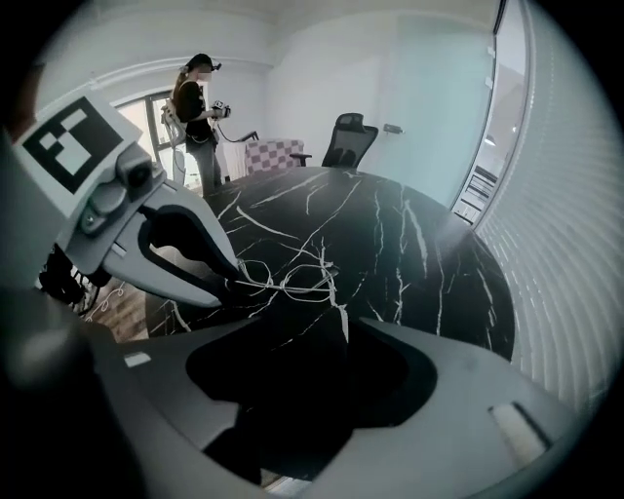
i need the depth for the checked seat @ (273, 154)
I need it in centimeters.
125.0cm
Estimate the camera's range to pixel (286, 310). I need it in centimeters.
14.4cm
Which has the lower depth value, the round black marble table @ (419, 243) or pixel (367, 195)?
the round black marble table @ (419, 243)
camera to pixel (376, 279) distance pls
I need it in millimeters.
179mm
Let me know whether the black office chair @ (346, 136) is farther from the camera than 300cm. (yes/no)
no
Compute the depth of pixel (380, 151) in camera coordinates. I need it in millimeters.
1333mm
